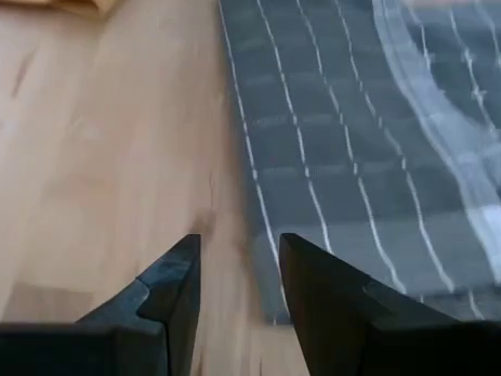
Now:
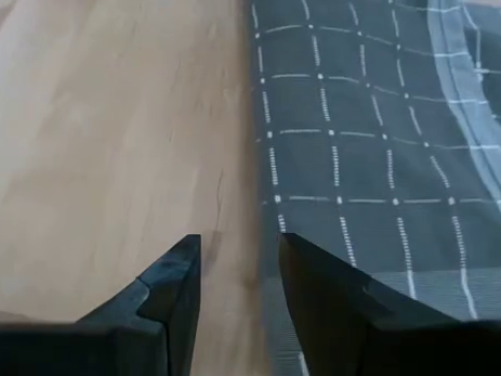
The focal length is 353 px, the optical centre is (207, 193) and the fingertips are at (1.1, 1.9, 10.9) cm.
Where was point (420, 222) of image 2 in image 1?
[377, 182]
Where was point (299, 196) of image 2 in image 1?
[271, 169]
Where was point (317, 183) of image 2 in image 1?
[287, 160]
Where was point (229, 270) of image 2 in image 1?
[225, 241]
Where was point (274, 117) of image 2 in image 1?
[247, 112]
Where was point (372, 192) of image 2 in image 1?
[334, 162]
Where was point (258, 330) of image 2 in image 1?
[253, 288]
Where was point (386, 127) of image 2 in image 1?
[342, 109]
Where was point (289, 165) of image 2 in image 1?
[262, 148]
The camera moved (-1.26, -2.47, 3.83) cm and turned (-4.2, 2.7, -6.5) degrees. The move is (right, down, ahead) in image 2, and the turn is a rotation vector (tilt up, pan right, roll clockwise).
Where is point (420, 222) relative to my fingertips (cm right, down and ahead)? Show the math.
Match in image 1: (377, 182)
Lens distortion: small
Corrected for the turn = (377, 182) rotated by (4.2, -2.7, 6.5) degrees = (359, 175)
Disparity in x = 359 - 420 = -61 px
Pixels from centre = 359 - 207 = 152 px
Depth = (focal length * move right - pixels from centre * move ahead) / disparity = (353 * (-1.26) - 152 * 3.83) / (-61) = (-444.78 - 582.16) / (-61) = -1026.94 / (-61) = 16.8 cm
Right of the camera = (x - centre x) * depth / focal length = (420 - 207) * 16.8 / 353 = 10.1 cm
Down from the camera = (y - centre y) * depth / focal length = (222 - 193) * 16.8 / 353 = 1.4 cm
Offset = (right, down, depth) - fingertips = (10.1, 1.4, 16.8) - (1.1, 1.9, 10.9) = (9.0, -0.5, 5.9) cm
Would the fingertips close on that exact spot? no
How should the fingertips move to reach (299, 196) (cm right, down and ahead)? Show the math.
Match in image 1: (271, 169)
Lens distortion: small
Corrected for the turn = (271, 169) rotated by (4.2, -2.7, 6.5) degrees = (258, 150)
Disparity in y = 150 - 196 = -46 px
Pixels from centre = 150 - 193 = -43 px
Depth = (focal length * move down - pixels from centre * move ahead) / disparity = (353 * (-2.47) - (-43) * 3.83) / (-46) = (-871.91 - (-164.69)) / (-46) = -707.22 / (-46) = 15.4 cm
Right of the camera = (x - centre x) * depth / focal length = (299 - 207) * 15.4 / 353 = 4.0 cm
Down from the camera = (y - centre y) * depth / focal length = (196 - 193) * 15.4 / 353 = 0.1 cm
Offset = (right, down, depth) - fingertips = (4.0, 0.1, 15.4) - (1.1, 1.9, 10.9) = (2.9, -1.8, 4.5) cm
Would the fingertips close on that exact spot? no
